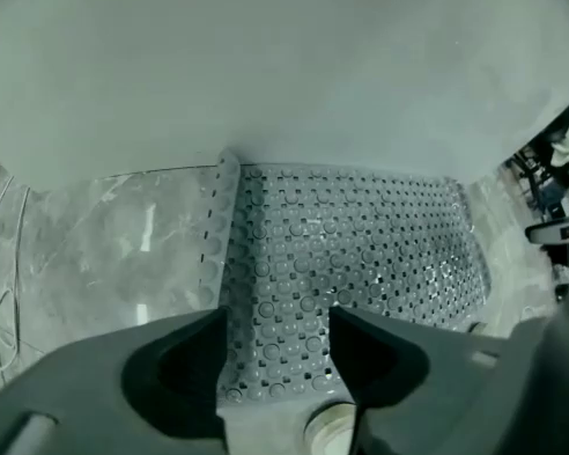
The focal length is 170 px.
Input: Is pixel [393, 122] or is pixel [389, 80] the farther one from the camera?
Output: Farther: pixel [393, 122]
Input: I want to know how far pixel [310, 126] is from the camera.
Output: Depth: 9 in.
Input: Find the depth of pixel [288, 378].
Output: I'd estimate 7 in.
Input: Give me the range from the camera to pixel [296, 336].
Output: It's about 8 in away.
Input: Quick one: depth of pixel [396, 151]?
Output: About 12 in from the camera.
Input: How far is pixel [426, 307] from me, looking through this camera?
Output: Its depth is about 10 in.
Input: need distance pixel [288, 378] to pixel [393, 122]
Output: 16 in or so.
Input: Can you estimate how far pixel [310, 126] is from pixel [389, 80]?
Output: Roughly 5 in in a straight line.
